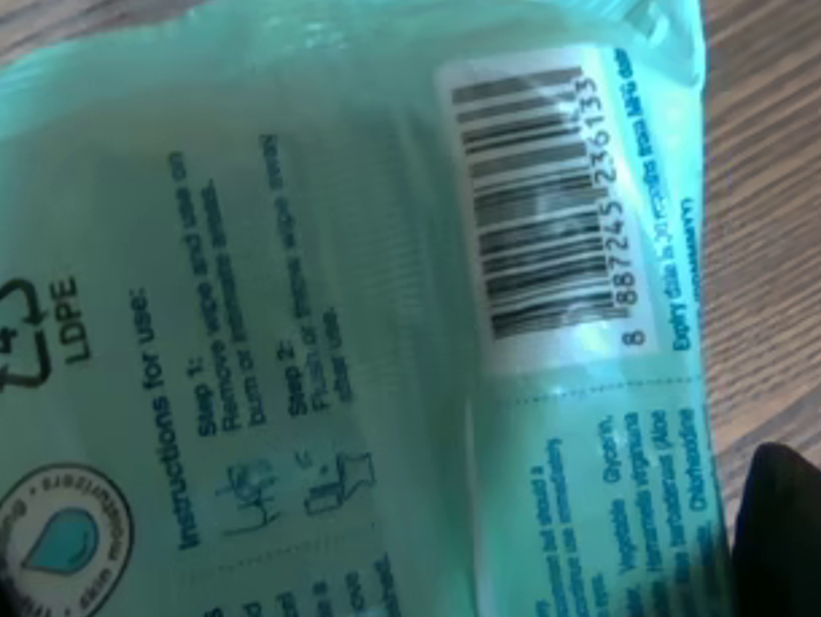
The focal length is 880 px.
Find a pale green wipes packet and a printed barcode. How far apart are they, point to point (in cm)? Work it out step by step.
Pale green wipes packet: pixel (275, 246), depth ≈ 7.2 cm
Printed barcode: pixel (534, 138), depth ≈ 7.7 cm
Gap across the image ≈ 2.4 cm
Depth gap = 7.7 - 7.2 = 0.5 cm
Total distance = √(gap across the image² + depth gap²) = √(2.4² + 0.5²) = 2.5 cm
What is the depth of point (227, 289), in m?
0.072
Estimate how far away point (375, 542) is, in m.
0.073
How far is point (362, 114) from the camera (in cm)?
7.5
